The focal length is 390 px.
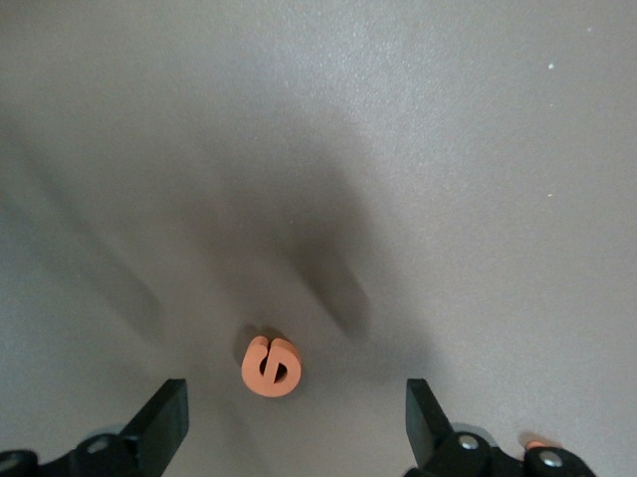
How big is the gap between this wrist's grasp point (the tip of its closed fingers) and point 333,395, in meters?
0.021

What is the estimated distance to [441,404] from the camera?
0.582ft

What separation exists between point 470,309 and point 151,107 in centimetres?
15.2

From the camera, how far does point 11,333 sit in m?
0.165

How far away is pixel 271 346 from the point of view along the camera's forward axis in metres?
0.165

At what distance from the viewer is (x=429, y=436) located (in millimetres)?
116

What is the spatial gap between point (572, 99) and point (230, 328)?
164mm

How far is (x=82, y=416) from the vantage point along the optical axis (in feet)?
0.579

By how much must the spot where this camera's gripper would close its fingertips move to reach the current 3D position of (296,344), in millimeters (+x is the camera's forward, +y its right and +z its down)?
(4, -1, -18)

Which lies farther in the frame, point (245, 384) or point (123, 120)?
point (245, 384)

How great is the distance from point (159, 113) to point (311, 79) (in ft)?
0.190

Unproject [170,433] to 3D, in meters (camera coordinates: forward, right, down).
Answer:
(0.134, -0.053, 0.067)

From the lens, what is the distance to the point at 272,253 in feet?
0.518

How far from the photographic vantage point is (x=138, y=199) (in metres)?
0.151

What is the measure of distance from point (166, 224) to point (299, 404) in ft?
0.326

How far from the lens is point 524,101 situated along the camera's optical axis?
144mm

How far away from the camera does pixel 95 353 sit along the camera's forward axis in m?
0.168

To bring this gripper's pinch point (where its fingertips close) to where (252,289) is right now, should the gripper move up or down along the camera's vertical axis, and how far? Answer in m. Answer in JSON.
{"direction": "up", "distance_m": 0.043}

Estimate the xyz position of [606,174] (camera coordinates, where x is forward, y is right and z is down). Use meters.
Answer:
(0.152, 0.113, -0.027)

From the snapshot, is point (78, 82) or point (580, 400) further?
point (580, 400)

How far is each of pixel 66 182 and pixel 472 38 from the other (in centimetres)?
16.3

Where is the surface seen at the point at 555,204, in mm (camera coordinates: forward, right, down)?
(154, 95, -16)

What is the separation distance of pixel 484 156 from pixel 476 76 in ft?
0.098

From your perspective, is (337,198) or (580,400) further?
(580,400)

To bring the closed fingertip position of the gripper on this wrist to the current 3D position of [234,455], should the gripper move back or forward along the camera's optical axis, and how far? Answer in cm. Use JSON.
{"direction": "forward", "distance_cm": 1.9}
